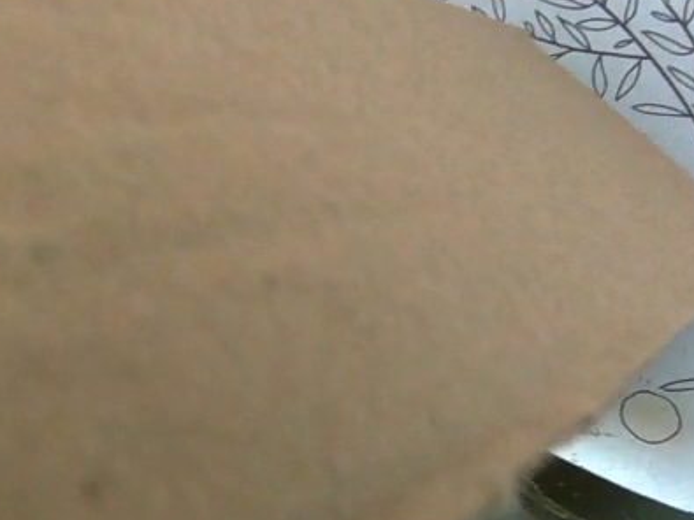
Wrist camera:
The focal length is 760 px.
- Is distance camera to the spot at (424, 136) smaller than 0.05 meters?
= No
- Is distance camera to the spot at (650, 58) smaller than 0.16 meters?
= Yes
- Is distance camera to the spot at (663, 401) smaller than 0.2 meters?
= Yes
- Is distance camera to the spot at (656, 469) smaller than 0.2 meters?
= Yes
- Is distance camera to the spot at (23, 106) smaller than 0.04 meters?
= No
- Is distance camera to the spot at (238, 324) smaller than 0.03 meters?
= No
